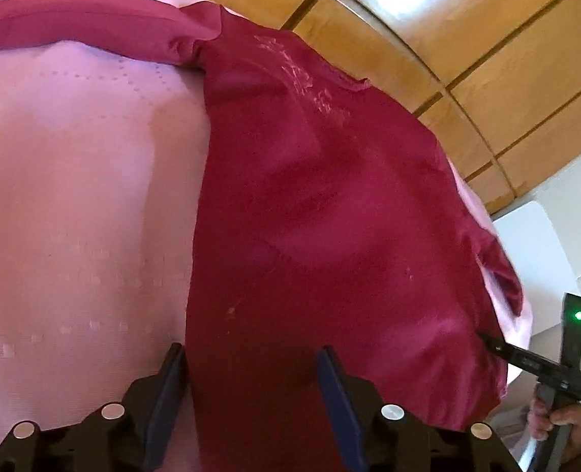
Taking 10 centimetres as the threshold, is the shirt at (329,221) beyond it from the camera? Return a boolean. true
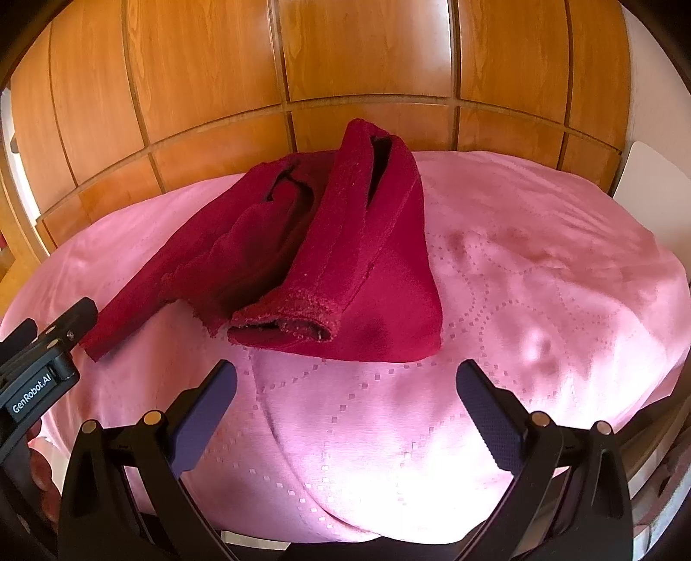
Taking 20 centimetres as the threshold, is the bedspread at (540,281) beyond it from the camera? Return a boolean. true
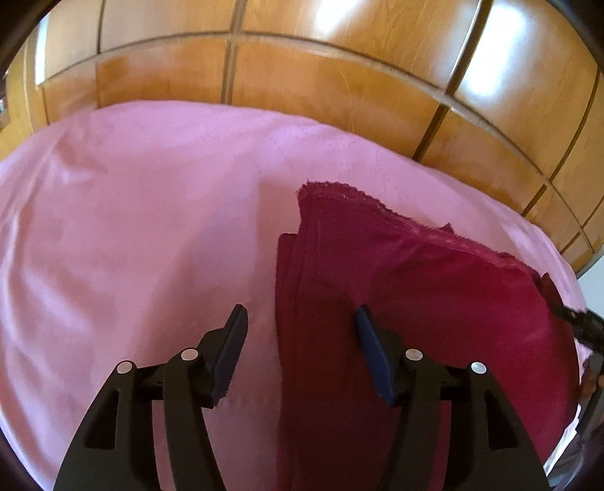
Taking 40 centimetres as the threshold, is the pink bed at (132,246) beyond it from the camera? Return a boolean. false
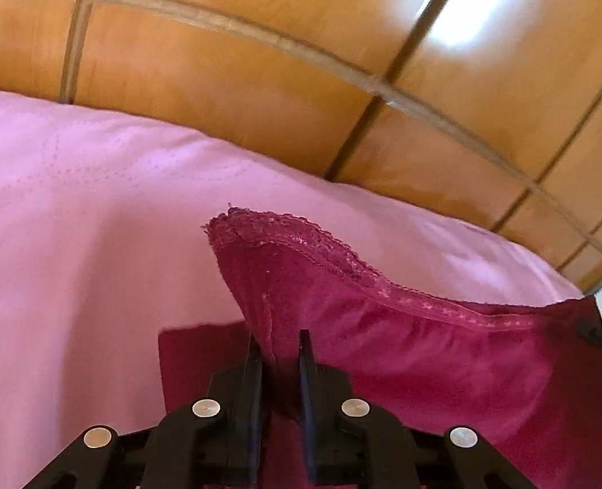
Taking 20 centimetres as the threshold, is the point at (75,8) beyond it from the camera? Return a boolean. true
